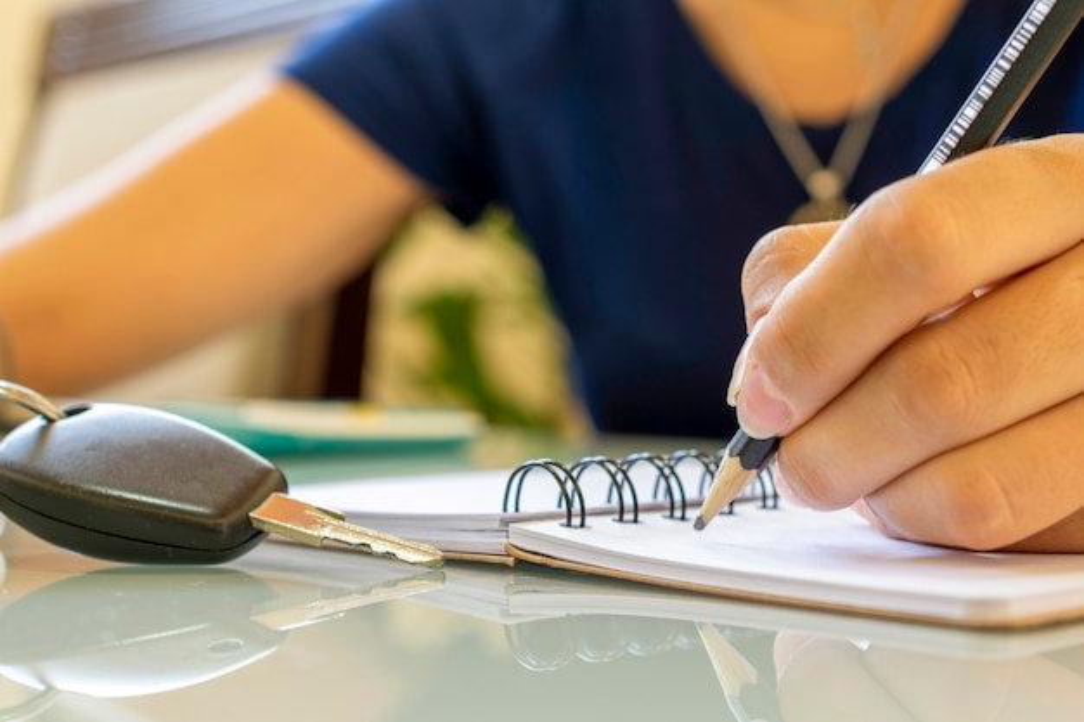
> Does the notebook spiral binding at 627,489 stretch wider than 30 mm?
No.
